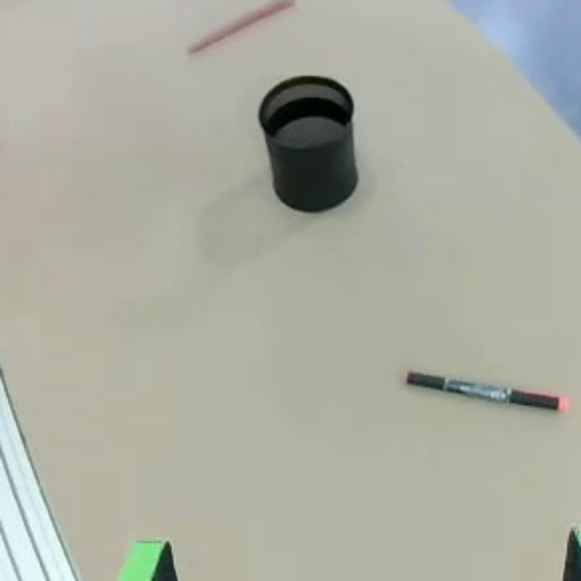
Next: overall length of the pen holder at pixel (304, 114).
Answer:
~4.8 inches
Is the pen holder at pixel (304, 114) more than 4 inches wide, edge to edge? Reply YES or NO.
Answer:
NO
